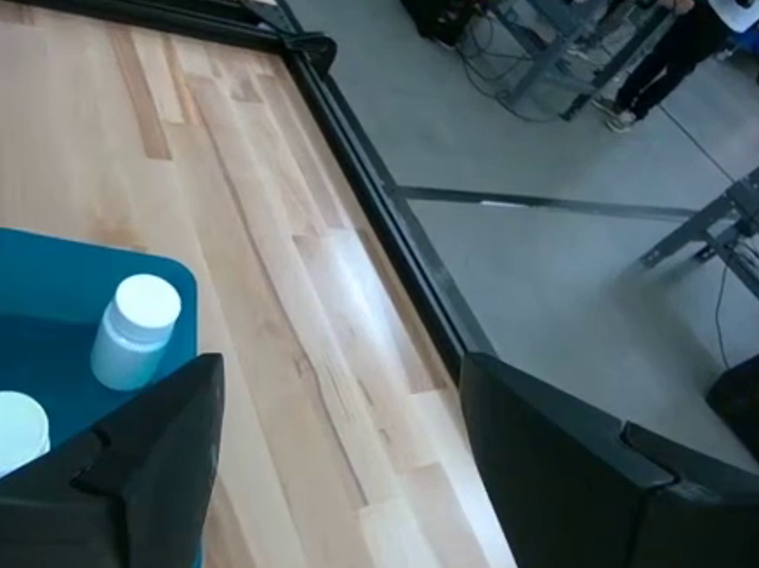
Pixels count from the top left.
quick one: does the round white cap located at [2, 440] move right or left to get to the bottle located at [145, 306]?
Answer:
right
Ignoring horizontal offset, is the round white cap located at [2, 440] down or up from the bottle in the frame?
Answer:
down
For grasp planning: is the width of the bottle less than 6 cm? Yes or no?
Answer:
yes
